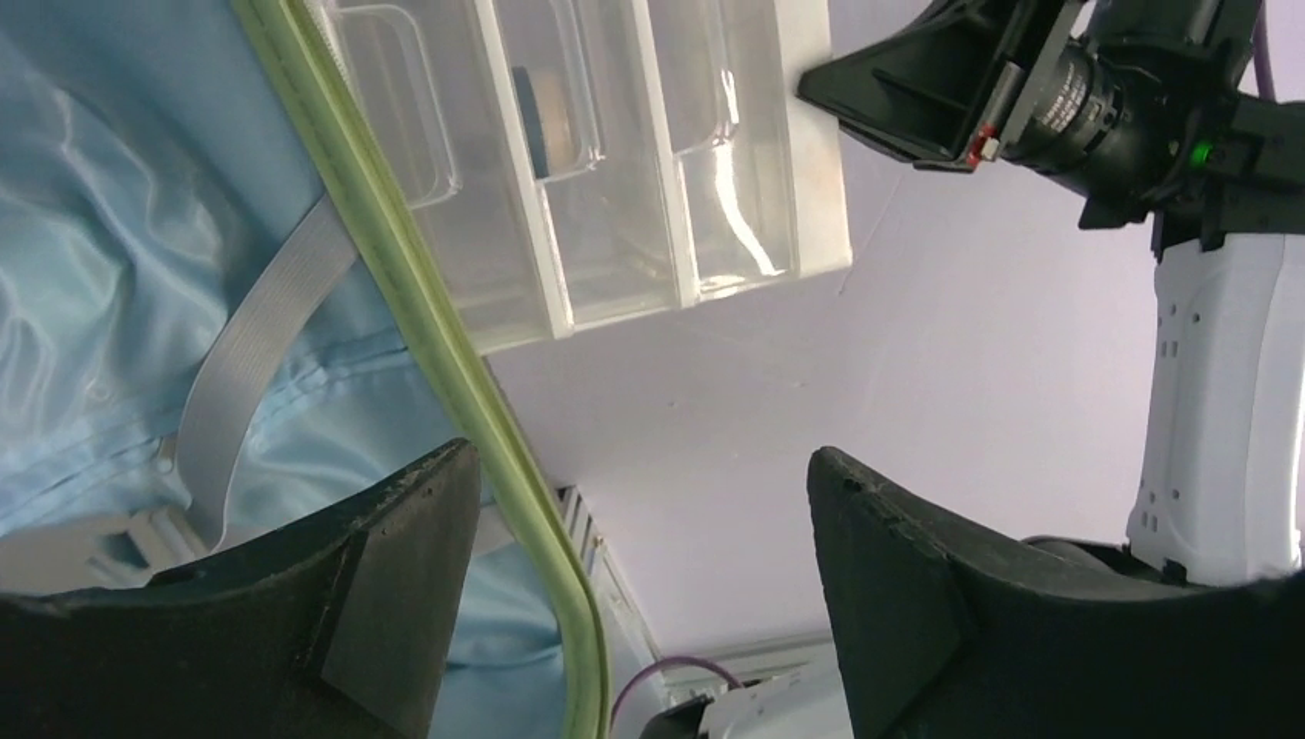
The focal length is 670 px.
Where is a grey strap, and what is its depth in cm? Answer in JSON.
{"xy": [314, 257], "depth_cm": 25.8}
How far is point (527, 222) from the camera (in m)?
0.287
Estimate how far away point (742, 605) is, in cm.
77.9
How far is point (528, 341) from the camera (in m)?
0.317
